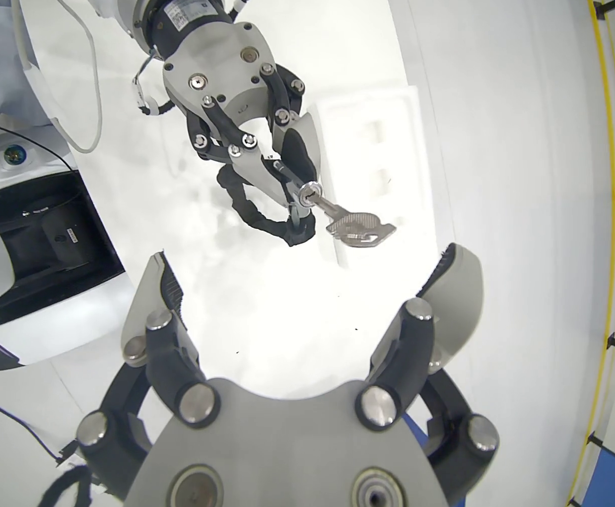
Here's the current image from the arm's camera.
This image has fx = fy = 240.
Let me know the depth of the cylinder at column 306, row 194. It's 15.7 centimeters away.
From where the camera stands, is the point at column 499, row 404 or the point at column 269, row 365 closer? The point at column 269, row 365 is closest.
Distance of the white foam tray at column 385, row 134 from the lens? 43.6 centimeters from the camera.
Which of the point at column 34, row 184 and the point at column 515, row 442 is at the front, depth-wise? That's the point at column 34, row 184.
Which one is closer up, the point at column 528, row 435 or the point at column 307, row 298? It looks like the point at column 307, row 298 is nearer.
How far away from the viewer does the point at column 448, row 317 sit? Approximately 7.9 centimeters.
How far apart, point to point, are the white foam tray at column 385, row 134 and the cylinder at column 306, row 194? I get 36.4 centimeters.
